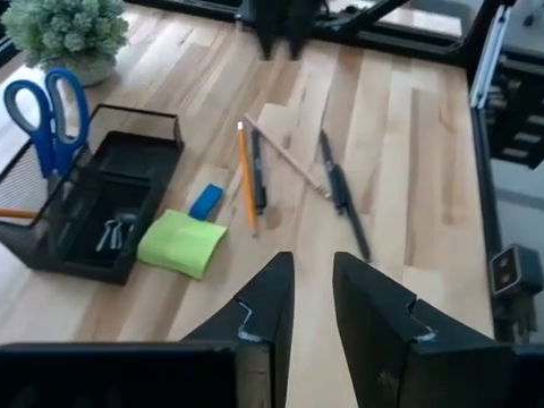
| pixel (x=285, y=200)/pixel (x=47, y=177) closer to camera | pixel (x=47, y=177) |
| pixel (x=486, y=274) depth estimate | 401 millimetres |
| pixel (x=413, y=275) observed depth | 397 millimetres |
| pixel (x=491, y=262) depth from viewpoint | 396 millimetres |
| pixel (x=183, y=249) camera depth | 391 millimetres |
